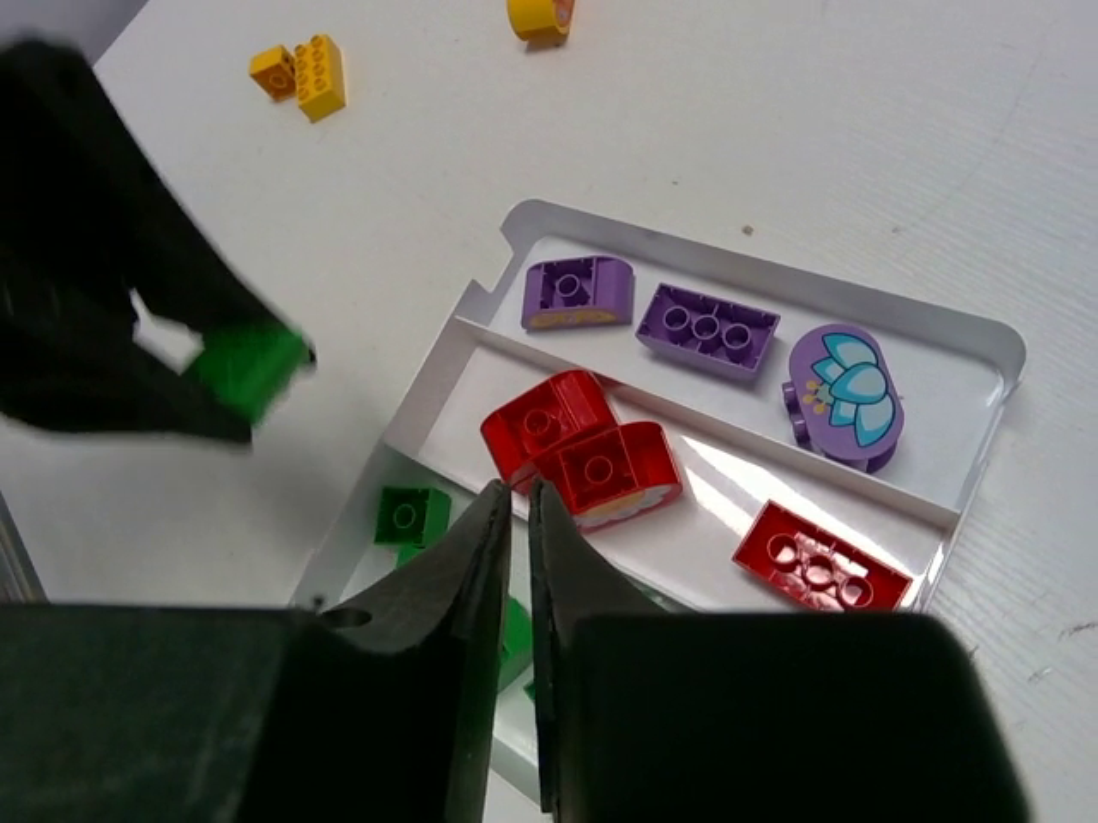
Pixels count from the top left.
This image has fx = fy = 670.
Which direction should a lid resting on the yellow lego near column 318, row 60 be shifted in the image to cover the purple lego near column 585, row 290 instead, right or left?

Right

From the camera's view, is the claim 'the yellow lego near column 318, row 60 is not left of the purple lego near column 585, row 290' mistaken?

Yes

